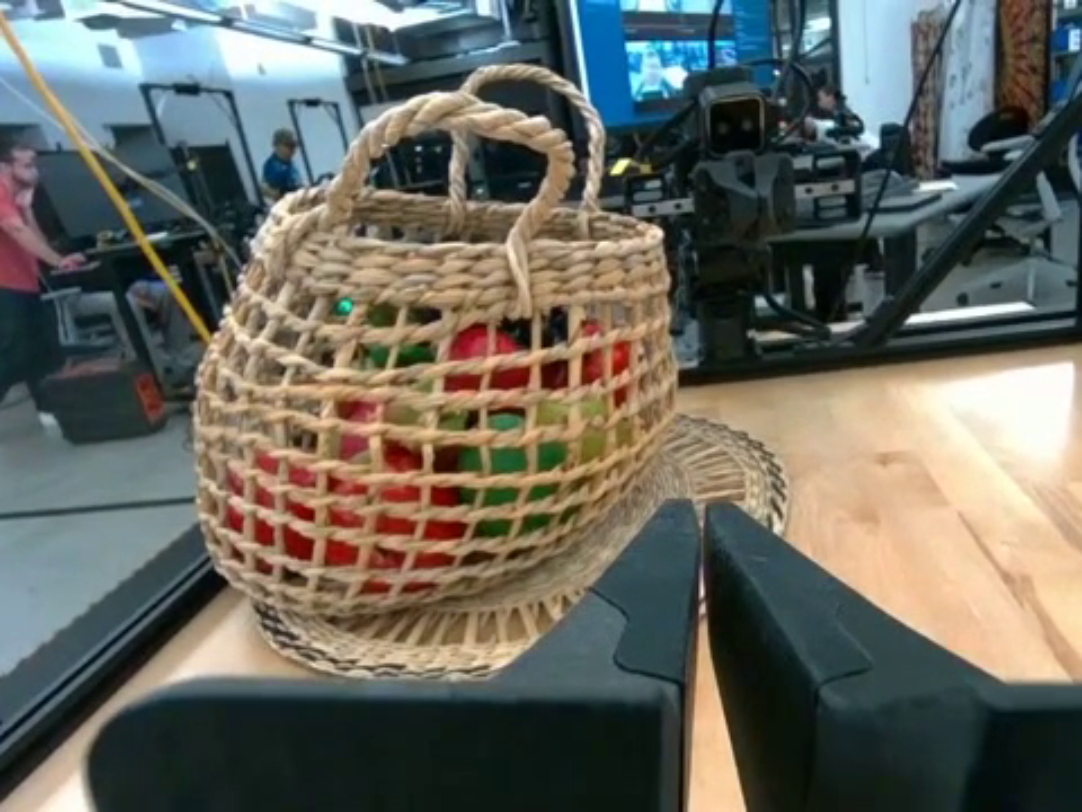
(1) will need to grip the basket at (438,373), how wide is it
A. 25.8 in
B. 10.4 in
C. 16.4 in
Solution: B
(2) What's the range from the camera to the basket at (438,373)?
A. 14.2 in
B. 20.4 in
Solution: A
